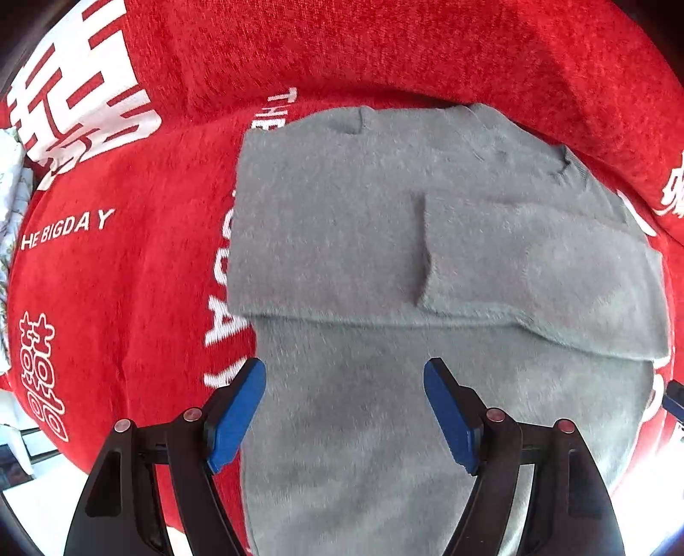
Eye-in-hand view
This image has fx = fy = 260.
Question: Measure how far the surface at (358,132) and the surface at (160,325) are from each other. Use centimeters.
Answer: 21.6 cm.

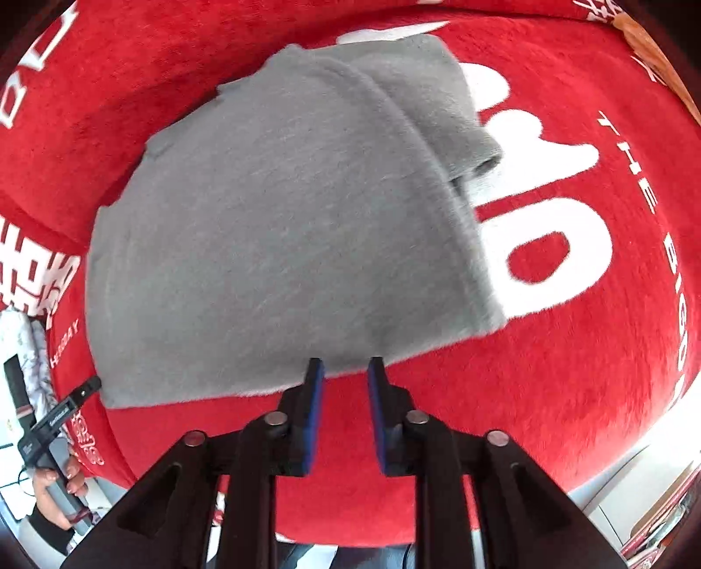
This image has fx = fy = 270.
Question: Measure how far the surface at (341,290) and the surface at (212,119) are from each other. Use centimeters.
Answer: 19.8 cm.

